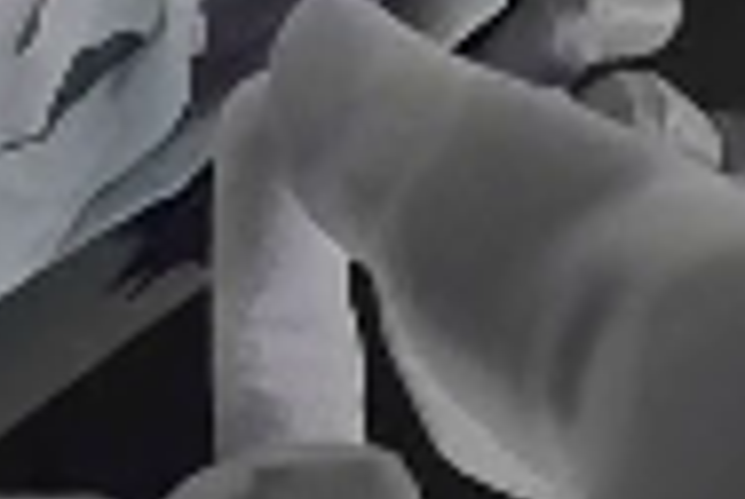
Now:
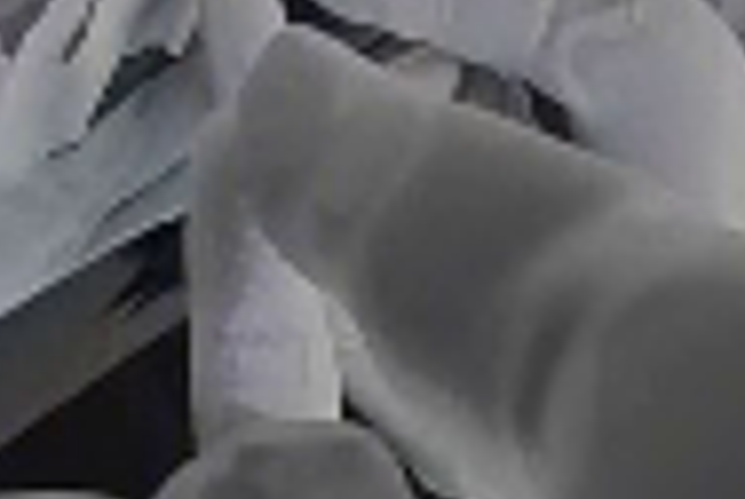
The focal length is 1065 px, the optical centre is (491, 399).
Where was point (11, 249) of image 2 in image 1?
out of view
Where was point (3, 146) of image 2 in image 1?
out of view
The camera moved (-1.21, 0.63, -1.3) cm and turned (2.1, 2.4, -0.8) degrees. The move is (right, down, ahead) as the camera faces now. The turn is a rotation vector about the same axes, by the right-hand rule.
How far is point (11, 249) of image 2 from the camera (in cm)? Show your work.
Match in image 1: out of view, so can't triangulate
Depth by eye ≈ 25.9 cm
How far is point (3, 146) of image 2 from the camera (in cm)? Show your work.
Match in image 1: out of view, so can't triangulate
Depth by eye ≈ 20.0 cm
